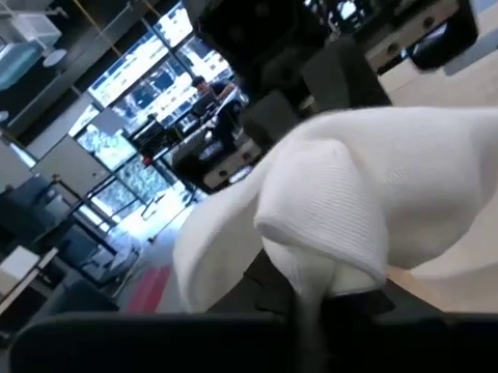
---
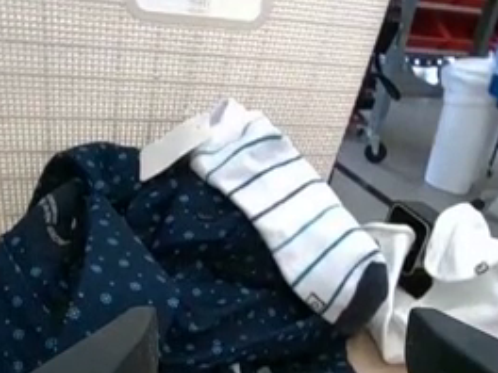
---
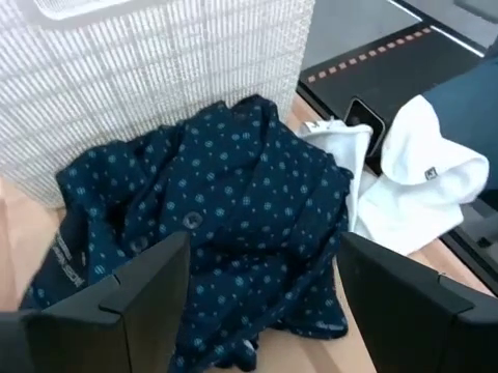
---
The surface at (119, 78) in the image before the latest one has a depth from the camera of 43 centimetres.
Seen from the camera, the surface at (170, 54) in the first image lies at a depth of 437 centimetres.
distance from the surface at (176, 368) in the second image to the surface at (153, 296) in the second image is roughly 5 centimetres
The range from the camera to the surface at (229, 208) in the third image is 20 centimetres.
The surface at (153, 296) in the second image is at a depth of 29 centimetres.
